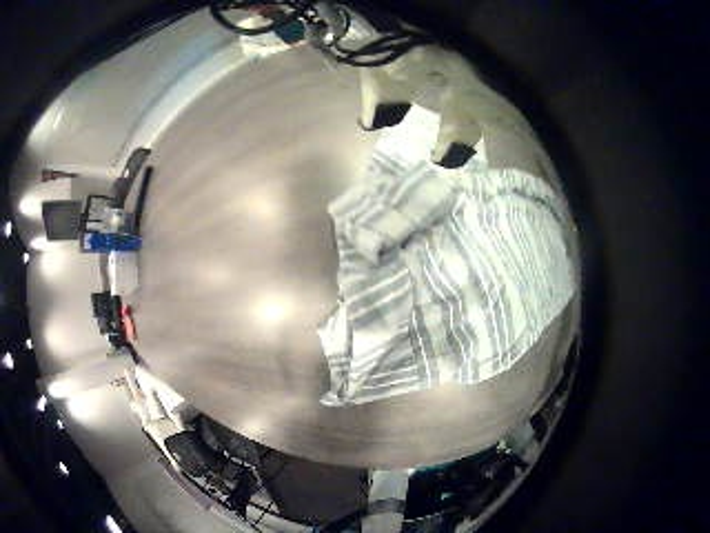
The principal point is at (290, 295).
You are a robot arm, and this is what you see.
- What depth would a depth sensor at the camera report for the spot at pixel (282, 232)? Don't use digits.
- twenty-four centimetres
- In this picture, how far from the camera is the spot at pixel (291, 143)? Don't use digits.
- twenty-two centimetres
- please estimate depth for the spot at pixel (429, 220)
Don't use digits.
- twelve centimetres
- Q: distance between the spot at pixel (393, 391) and the spot at pixel (429, 220)? Don't use digits.
- nineteen centimetres
- Could you work out the distance between the spot at pixel (265, 147) and the spot at pixel (351, 443)? Don't use digits.
- fifty-five centimetres
- Camera distance of the spot at pixel (351, 443)? Don't use digits.
- twenty-two centimetres
- which one closer to camera, the spot at pixel (265, 147) or the spot at pixel (393, 391)?
- the spot at pixel (393, 391)
- What is the direct line distance between the spot at pixel (291, 143) and the spot at pixel (302, 300)? Don't use digits.
- twenty-six centimetres
